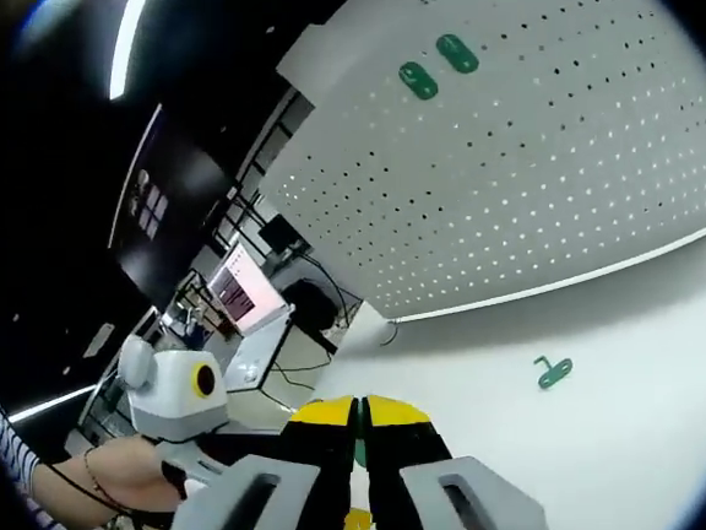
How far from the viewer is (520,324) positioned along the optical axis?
0.967ft

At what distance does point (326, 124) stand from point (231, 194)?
1.082ft

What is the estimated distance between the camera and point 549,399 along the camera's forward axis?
0.619 feet

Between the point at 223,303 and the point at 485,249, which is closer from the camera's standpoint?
the point at 485,249

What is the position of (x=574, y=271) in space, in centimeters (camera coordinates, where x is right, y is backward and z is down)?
(29.4, -25.2, 0.5)

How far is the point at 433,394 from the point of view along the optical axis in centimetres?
31.9

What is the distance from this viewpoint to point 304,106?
10.465 ft

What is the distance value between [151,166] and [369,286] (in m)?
0.64

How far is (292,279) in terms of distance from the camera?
288.4 centimetres

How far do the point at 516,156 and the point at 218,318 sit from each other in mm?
4808

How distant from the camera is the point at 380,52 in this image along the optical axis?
19.7cm

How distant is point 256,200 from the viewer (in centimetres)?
491.9

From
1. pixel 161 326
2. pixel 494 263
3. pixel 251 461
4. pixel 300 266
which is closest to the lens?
pixel 251 461

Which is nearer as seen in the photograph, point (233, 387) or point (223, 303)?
point (233, 387)

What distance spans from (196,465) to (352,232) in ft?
1.18

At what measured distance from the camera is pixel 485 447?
20.3 centimetres

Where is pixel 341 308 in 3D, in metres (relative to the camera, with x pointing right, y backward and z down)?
(-0.126, -2.795, 0.473)

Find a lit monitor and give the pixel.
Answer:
[243,295]
